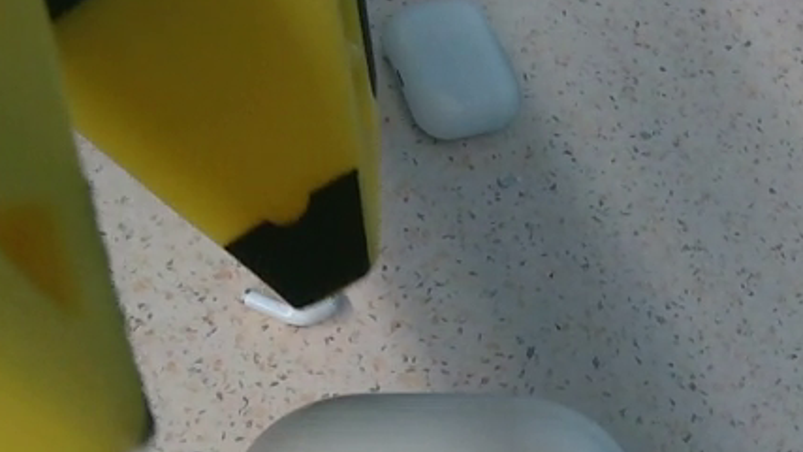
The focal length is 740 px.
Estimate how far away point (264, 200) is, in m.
0.11
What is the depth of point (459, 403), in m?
0.07
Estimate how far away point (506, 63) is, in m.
0.30
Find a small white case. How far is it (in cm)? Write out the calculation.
Position in the image: (446, 53)
Opposite edges: (423, 3), (480, 135)
Size in pixels = sqrt((480 - 423)^2 + (135 - 3)^2) = 144 px
Actual size: about 6.0 cm
Distance from the camera = focal length * actual size / size in pixels = 740 * 6.0 / 144 = 30.8 cm
